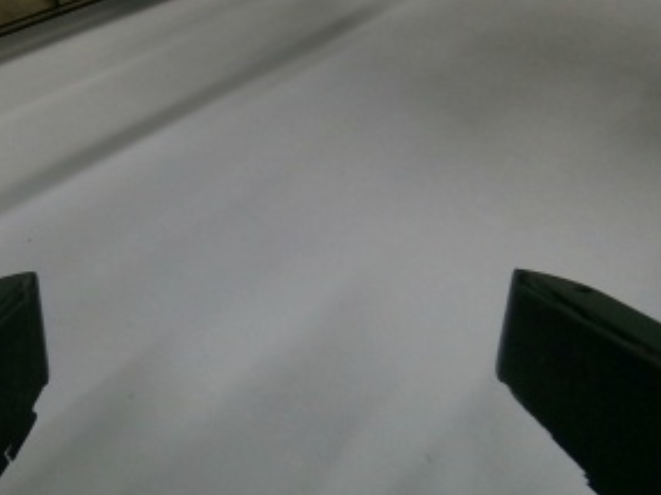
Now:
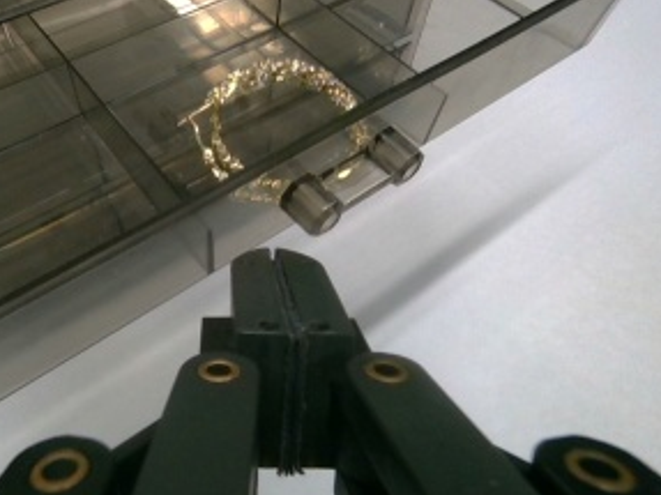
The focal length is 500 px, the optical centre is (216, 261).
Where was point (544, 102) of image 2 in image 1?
out of view
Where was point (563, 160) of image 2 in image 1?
out of view
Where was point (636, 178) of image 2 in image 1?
out of view
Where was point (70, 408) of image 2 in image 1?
[9, 120]
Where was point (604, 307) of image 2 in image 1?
[480, 49]
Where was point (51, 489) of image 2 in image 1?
on the gripper
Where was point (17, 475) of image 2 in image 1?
on the gripper
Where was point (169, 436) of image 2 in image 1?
on the gripper
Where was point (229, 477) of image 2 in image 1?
on the gripper
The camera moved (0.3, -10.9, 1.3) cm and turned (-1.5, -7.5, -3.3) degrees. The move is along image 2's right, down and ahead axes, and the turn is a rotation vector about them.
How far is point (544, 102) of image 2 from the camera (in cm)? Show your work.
Same point in image 1: out of view, so can't triangulate
Depth ≈ 24.9 cm
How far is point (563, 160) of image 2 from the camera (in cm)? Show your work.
Same point in image 1: out of view, so can't triangulate
Depth ≈ 22.7 cm
